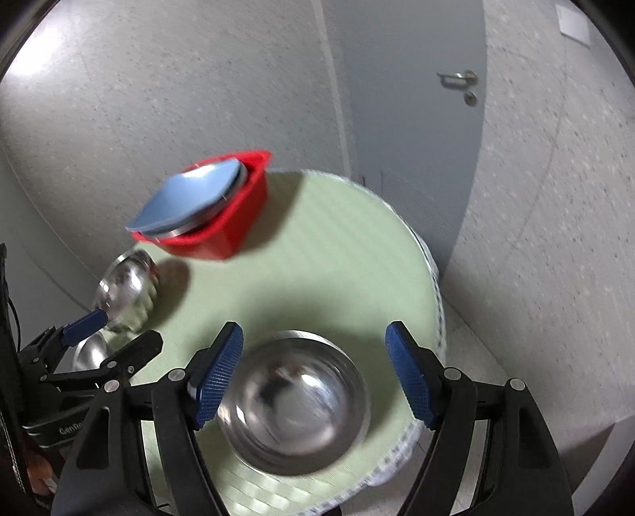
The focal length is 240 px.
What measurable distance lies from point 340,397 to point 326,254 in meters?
0.193

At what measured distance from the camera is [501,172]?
559 millimetres

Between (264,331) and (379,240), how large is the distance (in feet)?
0.611

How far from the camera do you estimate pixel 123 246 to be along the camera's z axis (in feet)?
3.872

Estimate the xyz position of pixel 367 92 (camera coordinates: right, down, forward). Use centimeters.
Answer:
(27.2, -84.5, 100.4)

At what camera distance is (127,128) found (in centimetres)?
80.5

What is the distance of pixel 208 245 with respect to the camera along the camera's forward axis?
0.318 m

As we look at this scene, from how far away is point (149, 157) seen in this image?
0.967 metres

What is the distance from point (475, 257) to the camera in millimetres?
851

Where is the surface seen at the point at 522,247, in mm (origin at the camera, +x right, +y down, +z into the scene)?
(693, -44, 599)

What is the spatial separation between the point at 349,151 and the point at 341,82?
467mm

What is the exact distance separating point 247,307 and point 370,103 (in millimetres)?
1191

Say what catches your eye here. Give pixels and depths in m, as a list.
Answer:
- green woven table (329, 254): 0.323 m
- steel bowl (295, 401): 0.176 m

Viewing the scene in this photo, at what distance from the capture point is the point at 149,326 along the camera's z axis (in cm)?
31.1

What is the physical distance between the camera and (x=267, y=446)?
156mm

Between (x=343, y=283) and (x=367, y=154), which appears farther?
(x=367, y=154)

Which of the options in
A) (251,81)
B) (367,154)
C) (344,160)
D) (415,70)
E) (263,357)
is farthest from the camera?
(344,160)

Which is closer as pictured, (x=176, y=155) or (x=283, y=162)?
(x=176, y=155)
